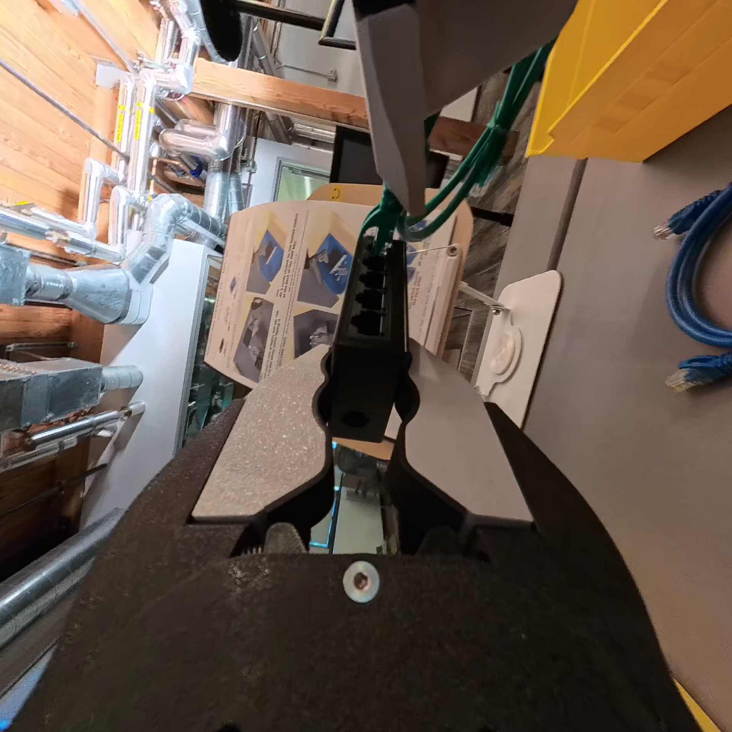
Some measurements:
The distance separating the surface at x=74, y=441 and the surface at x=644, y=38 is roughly 3.3 m.
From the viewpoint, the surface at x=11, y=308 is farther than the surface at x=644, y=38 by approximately 2.1 m.
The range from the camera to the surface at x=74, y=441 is 2.4 m.
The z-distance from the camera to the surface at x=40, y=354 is 2.5 m.
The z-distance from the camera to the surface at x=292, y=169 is 3.9 m.
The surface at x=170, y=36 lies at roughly 2.3 m from the camera.
